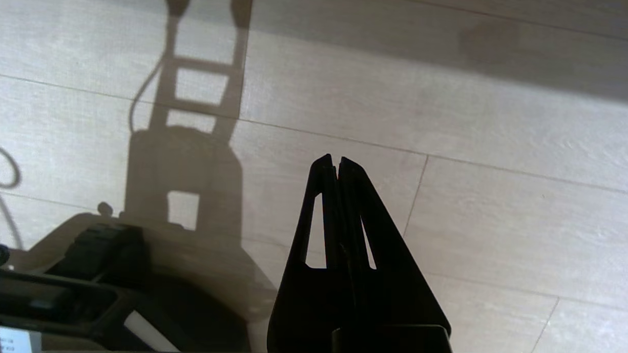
Prompt: Compare the depth of the spot at (70, 111) and the spot at (2, 304). Which is farther? Return JSON.
Response: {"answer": "spot at (70, 111)"}

Prompt: How much distance separates the camera from the spot at (128, 22) (mm)? Return JSON.
Response: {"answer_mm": 448}

Prompt: please estimate depth for the spot at (258, 232)
Answer in mm. Return JSON.
Response: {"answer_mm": 534}

Prompt: Is the spot at (154, 218) less than 1000 mm out from the lens? Return JSON.
Response: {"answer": true}

Prompt: Which of the spot at (29, 212) and the spot at (582, 116) is the camera farther from? Return JSON.
Response: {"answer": "spot at (29, 212)"}

Prompt: Taking depth into account, what's the distance between the spot at (582, 116) and the spot at (128, 22) (mm)? Return JSON.
Response: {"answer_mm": 627}

Prompt: Checking: how far is the spot at (29, 212) from the spot at (70, 111) (mm)? Return JSON.
Response: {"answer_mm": 203}

